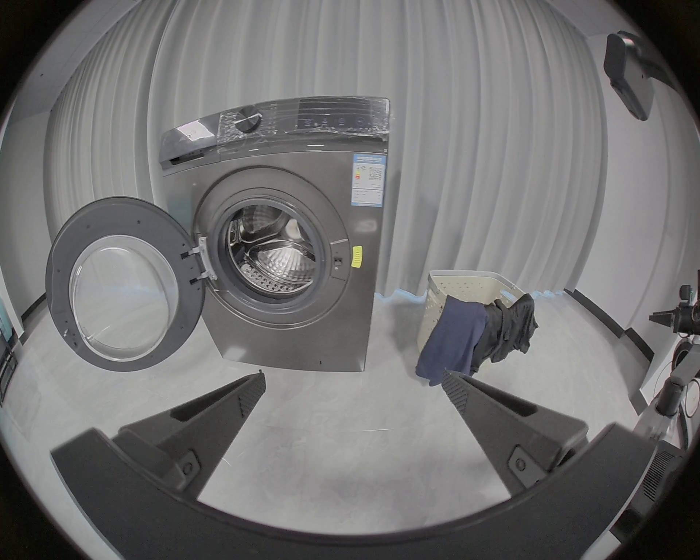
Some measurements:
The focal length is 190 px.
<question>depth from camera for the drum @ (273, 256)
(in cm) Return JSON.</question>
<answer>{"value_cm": 75.5}</answer>
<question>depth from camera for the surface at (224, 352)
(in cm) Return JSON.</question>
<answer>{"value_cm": 65.4}</answer>
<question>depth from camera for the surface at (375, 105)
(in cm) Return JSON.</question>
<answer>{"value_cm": 29.7}</answer>
